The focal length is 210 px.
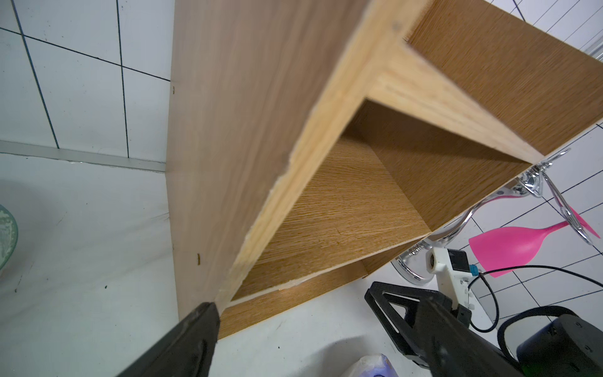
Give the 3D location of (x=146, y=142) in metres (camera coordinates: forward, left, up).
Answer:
(0.343, 0.270, 0.071)

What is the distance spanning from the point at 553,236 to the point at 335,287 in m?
0.593

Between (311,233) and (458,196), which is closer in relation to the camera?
(311,233)

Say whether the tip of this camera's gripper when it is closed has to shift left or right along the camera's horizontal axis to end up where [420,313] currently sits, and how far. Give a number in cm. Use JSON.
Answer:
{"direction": "right", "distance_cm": 4.7}

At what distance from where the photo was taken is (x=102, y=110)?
293 millimetres

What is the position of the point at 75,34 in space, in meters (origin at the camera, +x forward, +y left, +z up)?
(0.233, 0.261, 0.160)

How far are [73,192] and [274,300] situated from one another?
0.295 metres

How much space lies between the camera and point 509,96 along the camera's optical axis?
0.251 m

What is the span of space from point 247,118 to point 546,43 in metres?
0.337

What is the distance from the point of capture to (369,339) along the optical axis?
35.1cm

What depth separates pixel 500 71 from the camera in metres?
0.256

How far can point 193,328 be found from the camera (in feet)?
0.260

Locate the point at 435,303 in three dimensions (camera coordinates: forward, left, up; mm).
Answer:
(85, -50, -43)

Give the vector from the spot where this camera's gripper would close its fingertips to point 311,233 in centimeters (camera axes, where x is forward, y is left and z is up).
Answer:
(10.9, 0.0, 1.1)

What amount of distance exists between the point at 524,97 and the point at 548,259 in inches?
20.92

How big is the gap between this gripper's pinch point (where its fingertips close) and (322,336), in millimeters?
272

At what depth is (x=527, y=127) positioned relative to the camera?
24.0 centimetres

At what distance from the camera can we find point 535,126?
0.235m

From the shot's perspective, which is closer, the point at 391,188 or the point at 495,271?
the point at 391,188

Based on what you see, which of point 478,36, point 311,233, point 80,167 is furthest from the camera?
point 80,167

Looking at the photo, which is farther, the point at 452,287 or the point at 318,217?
the point at 452,287

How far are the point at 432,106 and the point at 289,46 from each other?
43 mm

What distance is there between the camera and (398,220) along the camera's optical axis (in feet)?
0.968

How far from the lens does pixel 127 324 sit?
22.6 centimetres

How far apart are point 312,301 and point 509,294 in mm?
614

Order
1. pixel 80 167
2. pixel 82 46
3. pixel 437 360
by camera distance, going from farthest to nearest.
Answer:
1. pixel 80 167
2. pixel 82 46
3. pixel 437 360

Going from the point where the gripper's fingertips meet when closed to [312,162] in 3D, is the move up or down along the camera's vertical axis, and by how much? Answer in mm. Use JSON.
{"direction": "up", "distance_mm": 58}
